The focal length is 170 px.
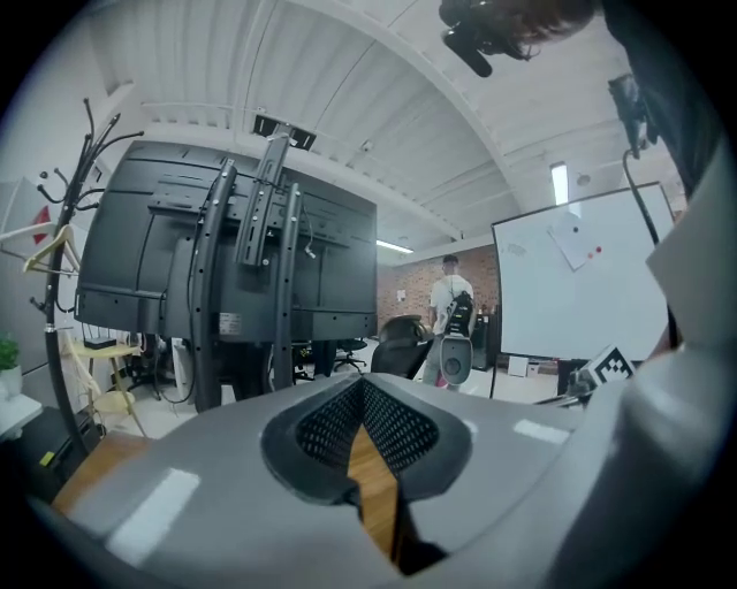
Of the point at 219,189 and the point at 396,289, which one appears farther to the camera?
the point at 396,289

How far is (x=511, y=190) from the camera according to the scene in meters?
1.85

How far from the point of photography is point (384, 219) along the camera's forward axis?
3.28m

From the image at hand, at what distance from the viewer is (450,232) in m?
3.42

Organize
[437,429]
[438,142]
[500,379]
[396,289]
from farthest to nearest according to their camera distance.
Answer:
[396,289], [500,379], [438,142], [437,429]

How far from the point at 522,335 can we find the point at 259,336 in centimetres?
131.3

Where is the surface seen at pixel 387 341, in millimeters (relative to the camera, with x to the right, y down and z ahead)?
(94, 218, 753)

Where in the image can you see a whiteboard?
[580,276]

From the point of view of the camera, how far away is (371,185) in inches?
87.61

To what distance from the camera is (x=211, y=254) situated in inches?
13.02

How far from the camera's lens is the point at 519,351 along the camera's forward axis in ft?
2.70

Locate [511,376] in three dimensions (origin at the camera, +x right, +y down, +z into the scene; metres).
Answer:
(2.340, 1.366, 2.153)

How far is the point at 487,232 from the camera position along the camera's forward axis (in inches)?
136.85

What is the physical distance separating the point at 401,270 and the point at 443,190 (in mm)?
2528

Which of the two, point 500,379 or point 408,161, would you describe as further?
point 500,379

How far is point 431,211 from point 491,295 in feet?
7.28

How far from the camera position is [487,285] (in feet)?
11.10

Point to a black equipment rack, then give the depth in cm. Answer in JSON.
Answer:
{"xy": [230, 288], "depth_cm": 42.5}

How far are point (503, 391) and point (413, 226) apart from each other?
3.33 m
